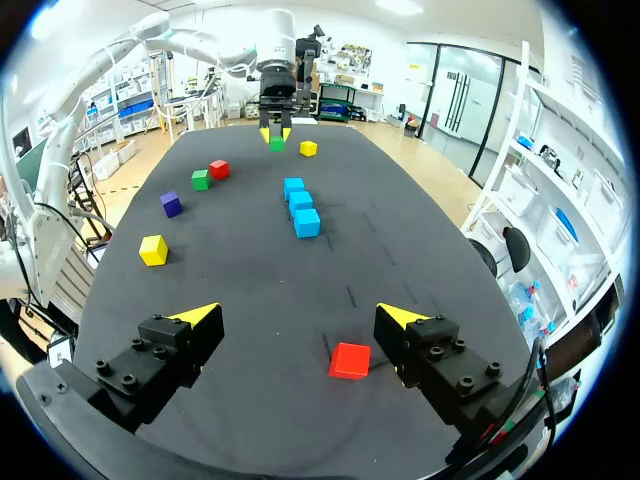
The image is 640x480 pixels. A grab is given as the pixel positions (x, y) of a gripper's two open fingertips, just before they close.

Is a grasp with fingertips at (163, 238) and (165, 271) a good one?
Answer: Yes

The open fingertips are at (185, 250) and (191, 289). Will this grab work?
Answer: No

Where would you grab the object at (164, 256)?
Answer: [[139, 275], [172, 236]]

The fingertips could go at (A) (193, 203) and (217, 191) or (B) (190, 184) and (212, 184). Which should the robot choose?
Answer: B

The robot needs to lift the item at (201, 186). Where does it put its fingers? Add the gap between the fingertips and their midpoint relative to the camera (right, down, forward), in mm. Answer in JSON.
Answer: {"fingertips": [[189, 184], [213, 183]], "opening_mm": 53, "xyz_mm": [-209, -98, 376]}

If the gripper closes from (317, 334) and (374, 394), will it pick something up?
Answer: Yes

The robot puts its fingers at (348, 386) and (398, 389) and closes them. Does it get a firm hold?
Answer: No

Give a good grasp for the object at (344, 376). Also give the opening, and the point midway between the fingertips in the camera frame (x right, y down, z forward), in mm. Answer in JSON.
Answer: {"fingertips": [[320, 360], [371, 367]], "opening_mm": 53, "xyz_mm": [39, 128, 176]}

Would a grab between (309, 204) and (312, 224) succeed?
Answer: No

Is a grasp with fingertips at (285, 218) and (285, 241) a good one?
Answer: No

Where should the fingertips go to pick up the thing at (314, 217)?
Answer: [[287, 229], [322, 226]]

